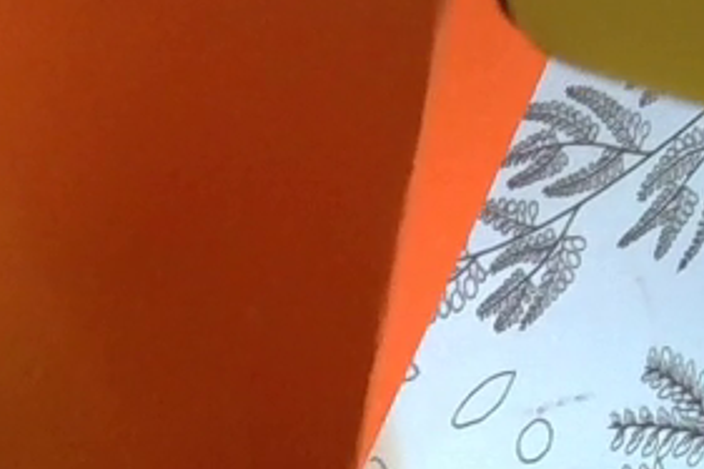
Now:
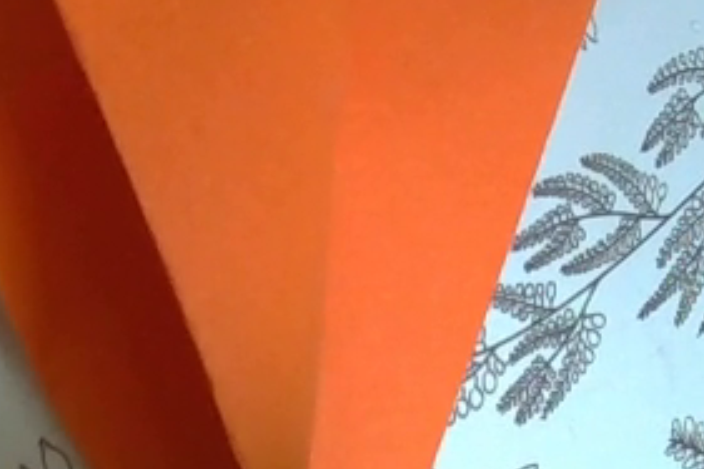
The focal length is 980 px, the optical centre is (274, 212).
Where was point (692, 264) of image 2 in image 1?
[673, 202]
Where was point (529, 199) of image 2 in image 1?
[520, 121]
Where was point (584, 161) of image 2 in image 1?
[570, 92]
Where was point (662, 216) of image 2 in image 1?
[644, 153]
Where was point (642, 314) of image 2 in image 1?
[622, 243]
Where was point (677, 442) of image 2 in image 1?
[653, 370]
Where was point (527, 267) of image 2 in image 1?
[510, 184]
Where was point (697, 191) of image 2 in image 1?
[680, 134]
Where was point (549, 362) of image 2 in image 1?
[529, 277]
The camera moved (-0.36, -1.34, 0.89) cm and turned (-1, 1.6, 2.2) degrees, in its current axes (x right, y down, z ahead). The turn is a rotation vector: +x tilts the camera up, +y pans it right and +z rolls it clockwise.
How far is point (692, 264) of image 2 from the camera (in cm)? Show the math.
Same point in image 1: (673, 202)
Lens distortion: small
Corrected for the turn = (673, 202) rotated by (1, -1.6, -2.2) degrees = (641, 170)
Disparity in y = 170 − 264 = -94 px
Pixels from centre = 170 − 212 = -42 px
Depth = (focal length × move down − pixels from centre × move ahead) / disparity = (980 × (-1.34) − (-42) × 0.89) / (-94) = (-1313.2 − (-37.38)) / (-94) = -1275.82 / (-94) = 13.6 cm
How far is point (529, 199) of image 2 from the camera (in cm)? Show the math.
Same point in image 1: (520, 121)
Lens distortion: small
Corrected for the turn = (520, 121) rotated by (1, -1.6, -2.2) degrees = (488, 96)
Disparity in y = 96 − 199 = -103 px
Pixels from centre = 96 − 212 = -116 px
Depth = (focal length × move down − pixels from centre × move ahead) / disparity = (980 × (-1.34) − (-116) × 0.89) / (-103) = (-1313.2 − (-103.24)) / (-103) = -1209.96 / (-103) = 11.7 cm
